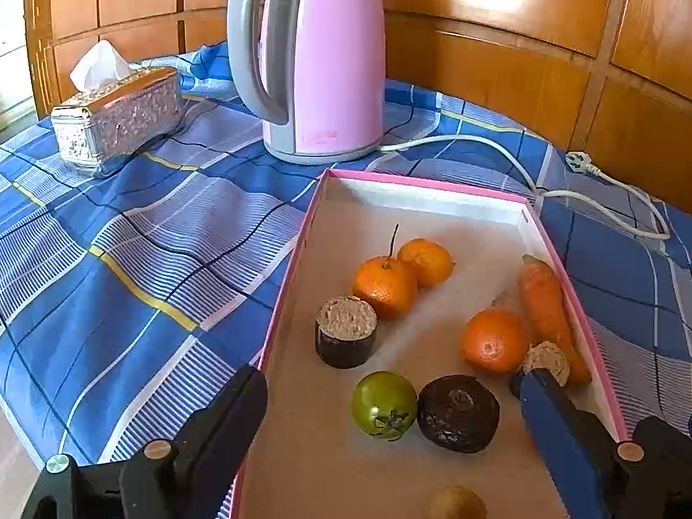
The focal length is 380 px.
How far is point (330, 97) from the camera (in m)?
0.352
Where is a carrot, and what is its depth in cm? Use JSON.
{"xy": [549, 314], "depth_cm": 23.4}
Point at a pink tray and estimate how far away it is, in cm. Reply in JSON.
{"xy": [278, 330], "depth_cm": 19.6}
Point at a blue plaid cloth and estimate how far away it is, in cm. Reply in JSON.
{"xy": [102, 267], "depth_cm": 23.6}
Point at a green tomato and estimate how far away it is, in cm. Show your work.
Position in the image: (383, 405)
Opposite edges: (352, 394), (415, 415)
Span in pixels = sqrt((415 - 352)^2 + (415 - 394)^2) = 66 px
Real span: about 3.1 cm
Distance from the camera = focal length * real span / span in pixels = 380 * 3.1 / 66 = 17.8 cm
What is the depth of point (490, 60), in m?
0.466
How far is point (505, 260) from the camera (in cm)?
30.4
